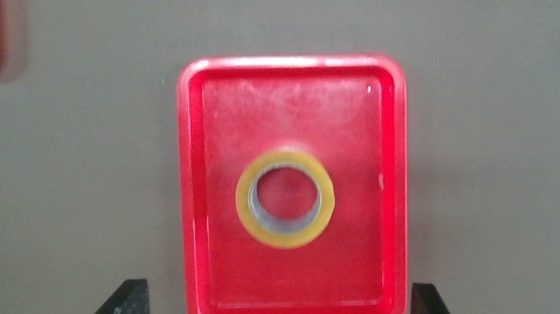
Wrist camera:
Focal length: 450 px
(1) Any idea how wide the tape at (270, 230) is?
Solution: Approximately 11.2 centimeters
